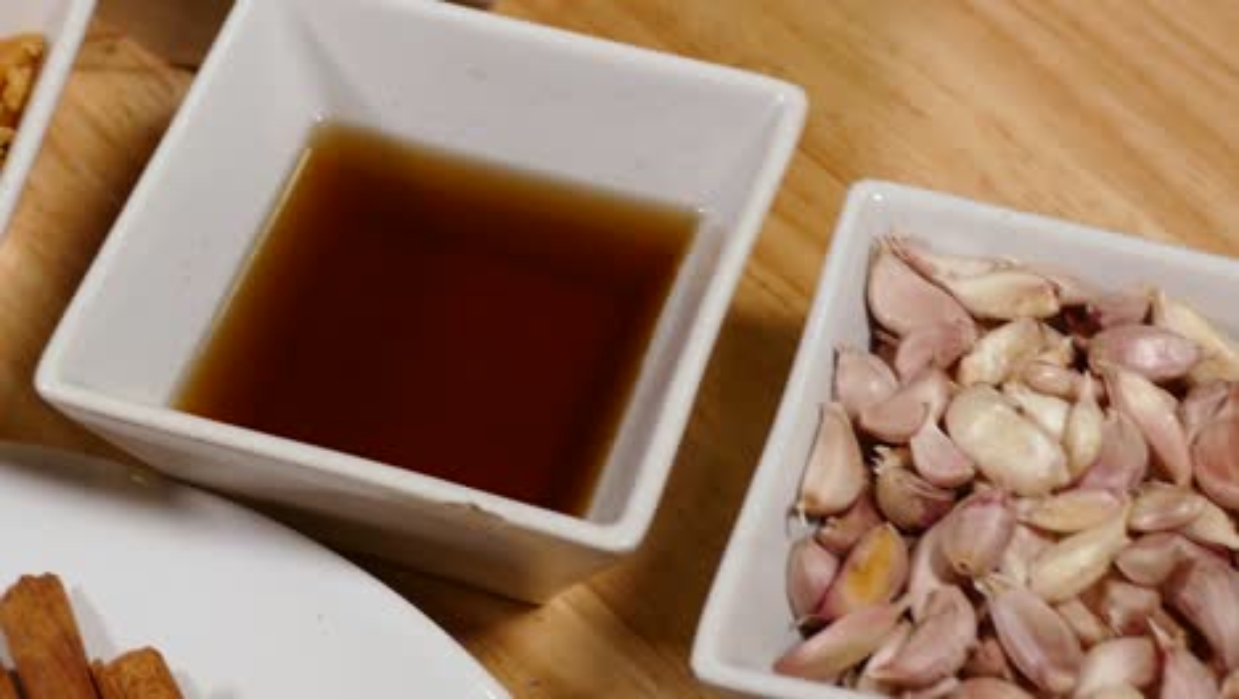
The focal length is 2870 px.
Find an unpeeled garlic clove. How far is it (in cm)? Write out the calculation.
Pixel: (840, 644)
Endpoints: (782, 673), (904, 607)
Size in pixels = sqrt((904 - 782)^2 + (673 - 607)^2) = 139 px
Real size: about 2.4 cm
Distance from the camera = focal length * real size / size in pixels = 2870 * 2.4 / 139 = 49.6 cm
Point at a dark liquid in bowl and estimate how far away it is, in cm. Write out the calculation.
Pixel: (440, 316)
Endpoints: (223, 316), (657, 316)
Size in pixels = 657 - 223 = 434 px
Real size: about 8.6 cm
Distance from the camera = focal length * real size / size in pixels = 2870 * 8.6 / 434 = 56.9 cm
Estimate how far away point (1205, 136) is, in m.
0.612
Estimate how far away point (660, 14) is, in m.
0.632
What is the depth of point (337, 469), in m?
0.488
